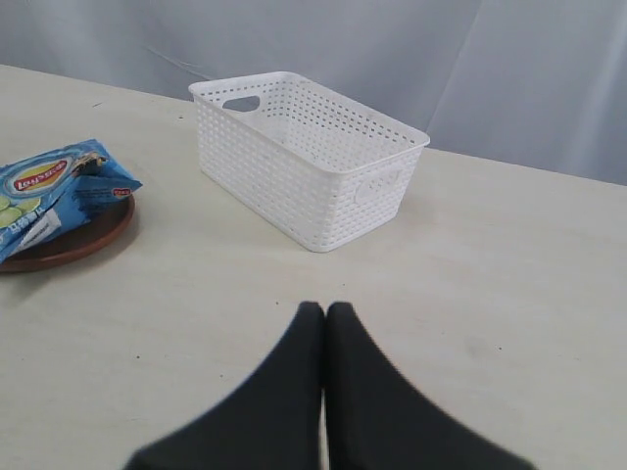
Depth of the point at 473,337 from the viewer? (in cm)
38.2 centimeters
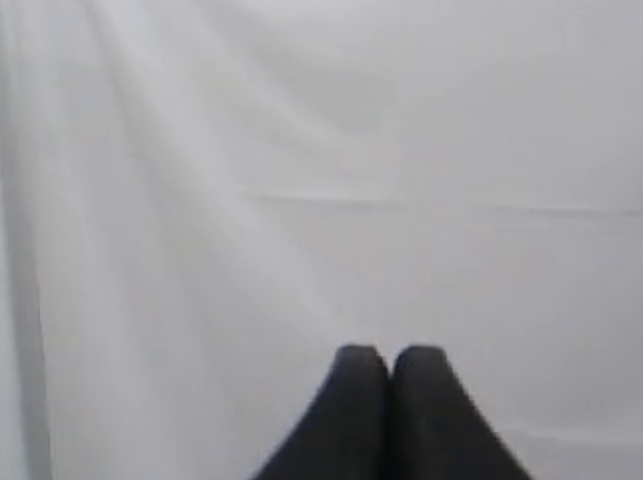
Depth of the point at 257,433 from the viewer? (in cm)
120.7 centimeters
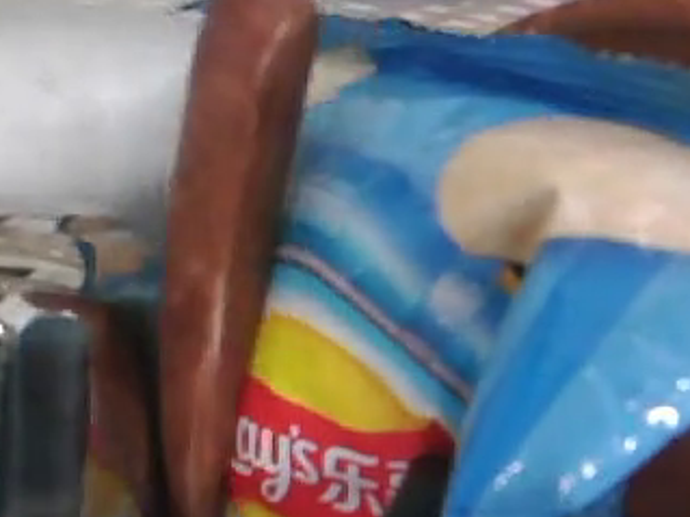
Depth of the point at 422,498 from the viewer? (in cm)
10.2 centimeters
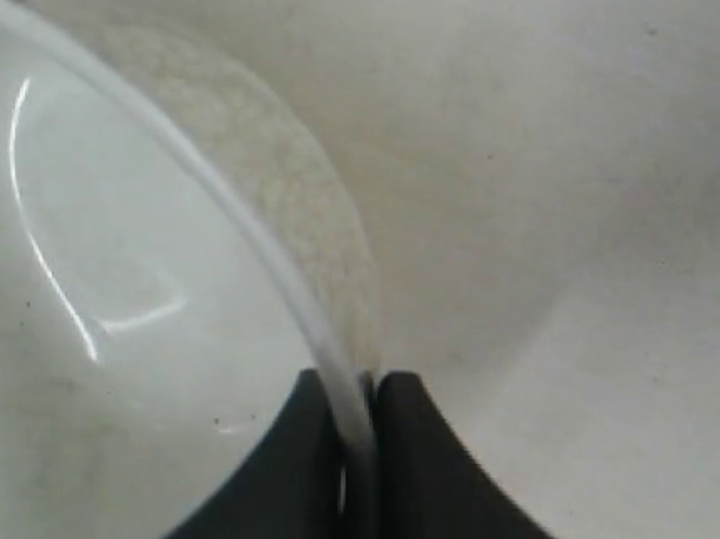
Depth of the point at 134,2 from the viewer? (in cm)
15.6 centimeters
